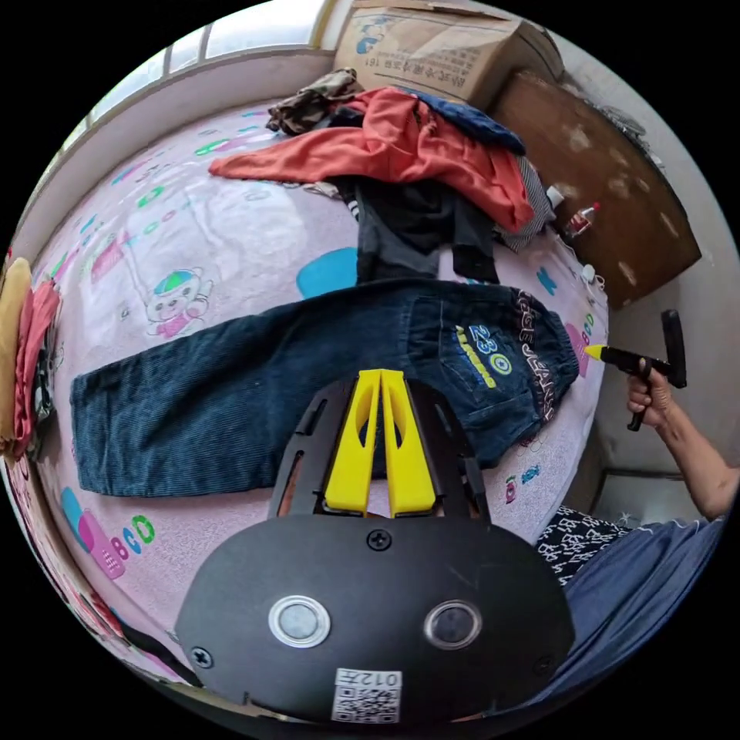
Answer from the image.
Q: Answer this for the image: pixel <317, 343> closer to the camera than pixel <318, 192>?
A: yes
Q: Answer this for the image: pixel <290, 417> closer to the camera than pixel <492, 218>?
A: yes
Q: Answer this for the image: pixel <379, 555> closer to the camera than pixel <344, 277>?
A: yes
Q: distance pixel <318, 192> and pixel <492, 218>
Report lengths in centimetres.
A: ~44.3 cm
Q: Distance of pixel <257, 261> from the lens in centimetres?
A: ~32.0 cm
